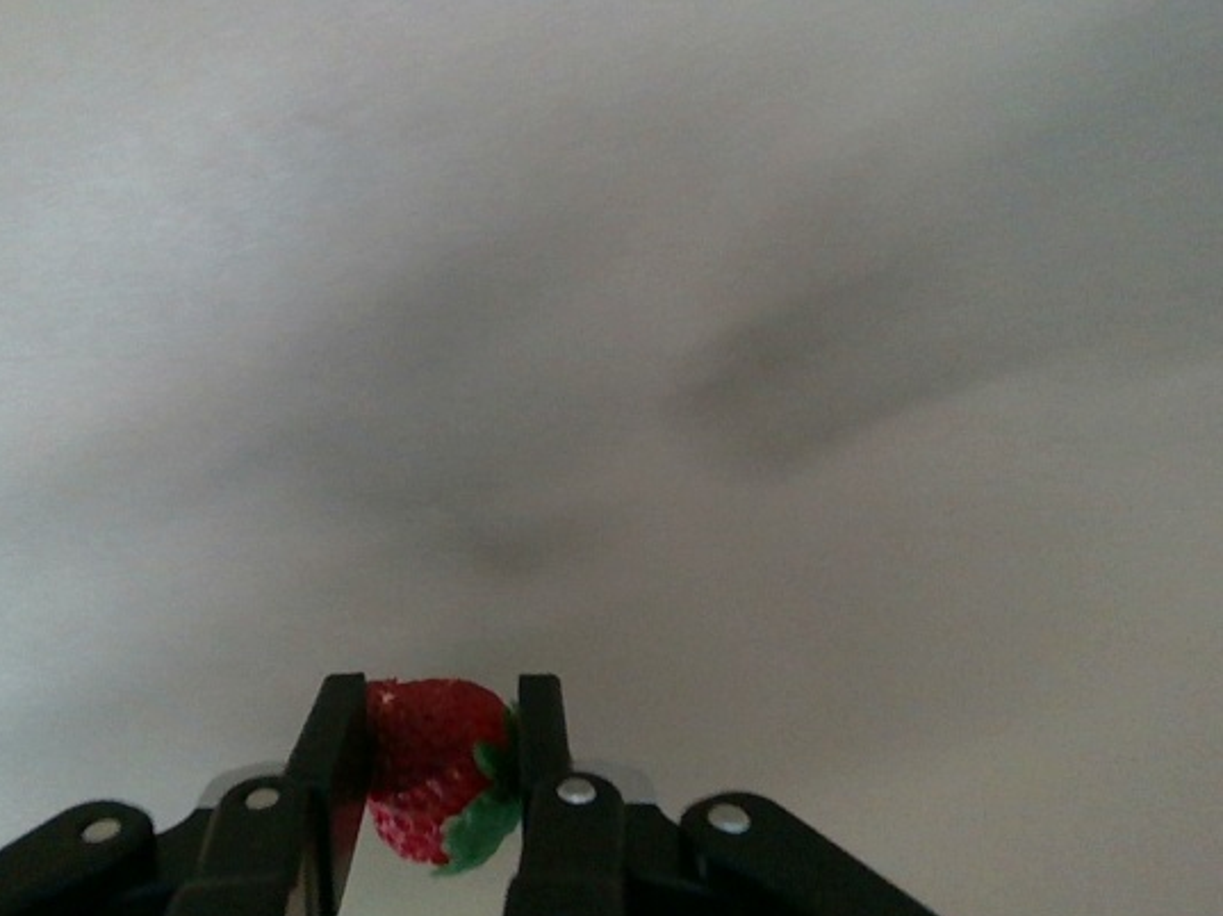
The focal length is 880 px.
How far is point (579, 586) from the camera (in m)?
0.274
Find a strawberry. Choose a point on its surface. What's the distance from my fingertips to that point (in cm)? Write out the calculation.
Where the fingertips would meet: pixel (441, 721), depth: about 16.4 cm
Strawberry: pixel (445, 784), depth: about 15.2 cm
Forward = object depth - fingertip depth = 15.2 - 16.4 = -1.2 cm
Right of the fingertips: about 0.1 cm
Down from the fingertips: about 0.7 cm
Total distance = sqrt(forward^2 + right^2 + down^2) = sqrt((-1.2)^2 + 0.1^2 + 0.7^2) = 1.4 cm
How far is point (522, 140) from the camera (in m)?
0.217
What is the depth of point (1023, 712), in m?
0.259
